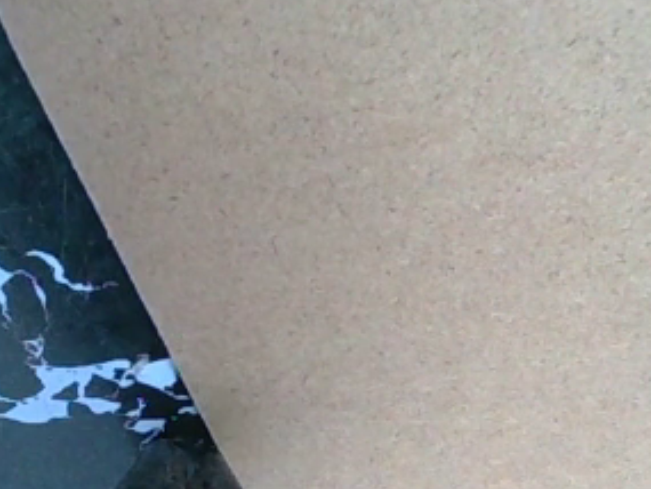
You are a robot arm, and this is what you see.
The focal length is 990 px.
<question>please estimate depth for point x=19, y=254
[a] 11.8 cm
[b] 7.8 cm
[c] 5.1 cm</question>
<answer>a</answer>
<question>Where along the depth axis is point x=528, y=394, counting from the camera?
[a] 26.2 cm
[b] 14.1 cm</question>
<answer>b</answer>
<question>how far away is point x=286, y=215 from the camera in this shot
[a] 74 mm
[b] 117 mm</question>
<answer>b</answer>
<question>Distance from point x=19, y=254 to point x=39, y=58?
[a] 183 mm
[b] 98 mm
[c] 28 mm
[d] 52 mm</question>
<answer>c</answer>
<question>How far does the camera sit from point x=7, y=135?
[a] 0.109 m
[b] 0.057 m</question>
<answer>a</answer>
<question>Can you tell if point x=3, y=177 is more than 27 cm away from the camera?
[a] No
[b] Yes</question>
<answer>a</answer>
